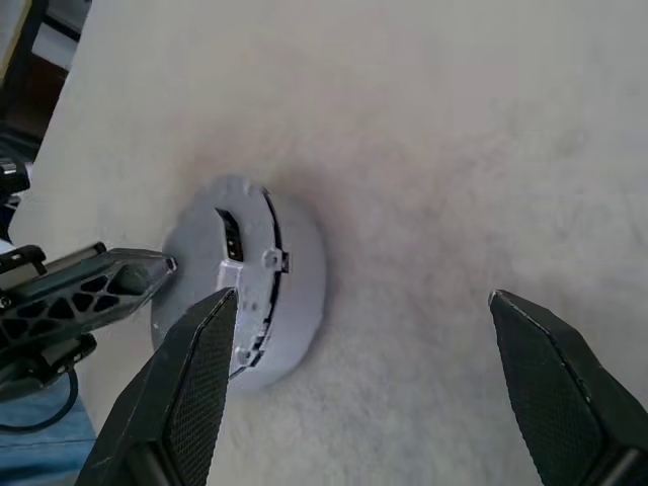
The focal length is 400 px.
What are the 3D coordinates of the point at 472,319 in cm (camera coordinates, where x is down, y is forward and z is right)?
(2.4, 12.2, 4.7)

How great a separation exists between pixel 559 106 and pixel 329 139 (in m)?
0.093

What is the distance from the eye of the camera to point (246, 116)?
0.234 m

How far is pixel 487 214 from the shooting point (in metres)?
0.126

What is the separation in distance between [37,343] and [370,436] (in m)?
0.143

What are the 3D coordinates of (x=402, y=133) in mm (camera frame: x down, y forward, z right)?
(-42, 155, 33)

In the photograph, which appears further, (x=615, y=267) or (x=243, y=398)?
(x=243, y=398)

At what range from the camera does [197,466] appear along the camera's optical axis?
6.8 cm

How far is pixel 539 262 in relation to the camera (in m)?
0.114

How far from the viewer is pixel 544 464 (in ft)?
0.253

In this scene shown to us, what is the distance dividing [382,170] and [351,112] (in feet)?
0.118

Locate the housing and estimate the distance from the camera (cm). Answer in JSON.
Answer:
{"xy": [299, 273], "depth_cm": 15.0}

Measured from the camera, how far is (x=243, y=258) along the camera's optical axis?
153mm

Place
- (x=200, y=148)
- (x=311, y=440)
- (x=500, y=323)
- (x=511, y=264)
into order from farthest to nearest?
1. (x=200, y=148)
2. (x=311, y=440)
3. (x=511, y=264)
4. (x=500, y=323)

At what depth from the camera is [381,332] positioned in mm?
142

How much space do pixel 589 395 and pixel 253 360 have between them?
0.109 meters

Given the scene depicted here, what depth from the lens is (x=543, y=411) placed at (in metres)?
0.076

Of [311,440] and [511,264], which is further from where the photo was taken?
[311,440]
